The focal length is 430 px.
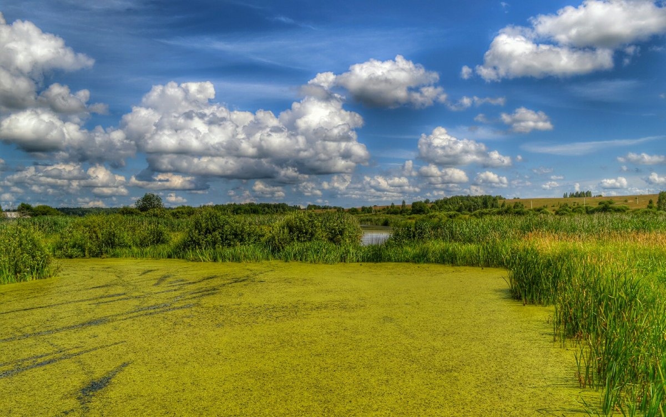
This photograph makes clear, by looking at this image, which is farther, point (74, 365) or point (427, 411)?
point (74, 365)

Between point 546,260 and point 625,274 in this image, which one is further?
point 546,260

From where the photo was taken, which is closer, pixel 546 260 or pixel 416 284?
pixel 546 260

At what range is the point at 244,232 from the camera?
11.5m

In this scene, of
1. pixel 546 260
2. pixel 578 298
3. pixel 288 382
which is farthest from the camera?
pixel 546 260

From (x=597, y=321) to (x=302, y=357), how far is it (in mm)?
2354

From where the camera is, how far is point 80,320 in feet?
15.8

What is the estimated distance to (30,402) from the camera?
2.79 m

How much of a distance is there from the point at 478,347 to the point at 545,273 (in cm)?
243

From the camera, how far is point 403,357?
3.43 m

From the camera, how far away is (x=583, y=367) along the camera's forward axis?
10.6ft

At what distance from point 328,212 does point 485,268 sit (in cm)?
529

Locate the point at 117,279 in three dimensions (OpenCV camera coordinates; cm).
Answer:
(-383, 126, 762)

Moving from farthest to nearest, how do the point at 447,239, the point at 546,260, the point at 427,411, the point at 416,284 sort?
the point at 447,239, the point at 416,284, the point at 546,260, the point at 427,411

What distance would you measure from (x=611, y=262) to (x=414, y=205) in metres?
40.5

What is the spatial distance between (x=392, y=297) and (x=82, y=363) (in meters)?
3.73

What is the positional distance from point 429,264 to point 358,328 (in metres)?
5.79

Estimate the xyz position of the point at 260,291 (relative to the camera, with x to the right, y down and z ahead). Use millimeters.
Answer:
(-1103, 1250, 6469)

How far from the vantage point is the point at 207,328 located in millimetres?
4406

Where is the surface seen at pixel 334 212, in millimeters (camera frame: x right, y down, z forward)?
(42, 135, 13031)

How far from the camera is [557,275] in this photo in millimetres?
5289

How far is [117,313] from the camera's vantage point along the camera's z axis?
5.11m

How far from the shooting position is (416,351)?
3590 mm
